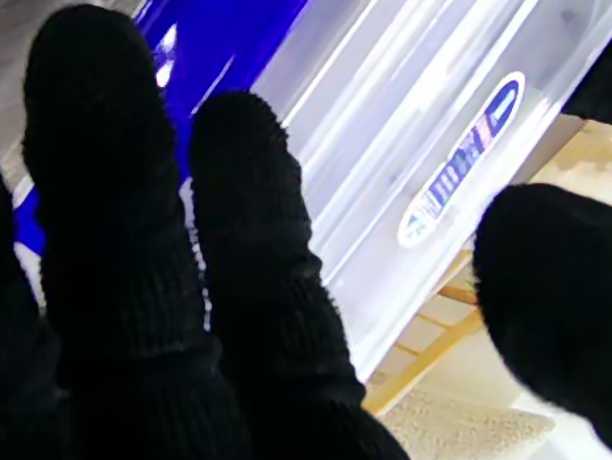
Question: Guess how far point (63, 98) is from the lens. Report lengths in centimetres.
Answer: Point (63, 98) sits about 7.4 centimetres away.

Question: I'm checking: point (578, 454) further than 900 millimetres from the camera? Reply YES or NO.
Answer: NO.

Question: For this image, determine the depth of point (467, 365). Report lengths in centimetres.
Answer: Looks like 64.1 centimetres.

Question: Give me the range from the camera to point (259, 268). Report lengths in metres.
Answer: 0.112 metres or so.

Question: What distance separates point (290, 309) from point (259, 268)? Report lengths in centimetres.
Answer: ~0.7 centimetres

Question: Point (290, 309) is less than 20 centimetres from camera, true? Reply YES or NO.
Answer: YES.

